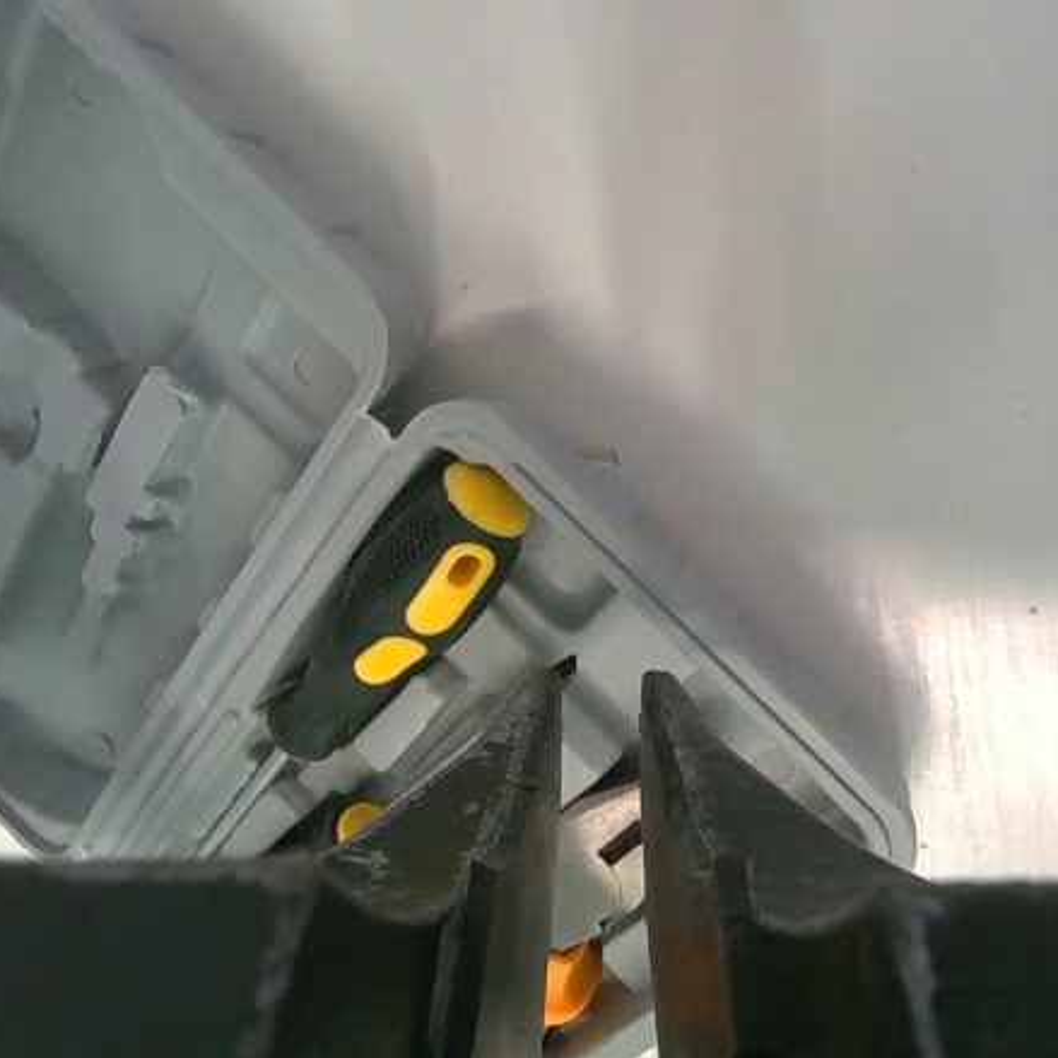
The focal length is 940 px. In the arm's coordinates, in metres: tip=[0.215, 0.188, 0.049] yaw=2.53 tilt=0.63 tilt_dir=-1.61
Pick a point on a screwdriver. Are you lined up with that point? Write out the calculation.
Screwdriver: pixel (435, 560)
Where the gripper would land if lowered straight down: (649, 624)
Error right in the picture ≈ -0.039 m
Error up in the picture ≈ 0.010 m
Picture right, in the arm's axes = (cos(yaw), sin(yaw)) = (cos(2.53), sin(2.53)) = (-0.819, 0.574)
Picture up, in the arm's axes = (-sin(yaw), cos(yaw)) = (-0.574, -0.819)
Move = error right × picture right + error up × picture up = -0.039 × (-0.819, 0.574) + 0.010 × (-0.574, -0.819) = (0.026, -0.031) m
Goal = tip + move = (0.215, 0.188) + (0.026, -0.031) = (0.241, 0.157) m
Length of the move = √(0.026² + (-0.031)²) = 0.040 m
Lined up (within 0.02 m)? 0.040 ≥ 0.02, so no
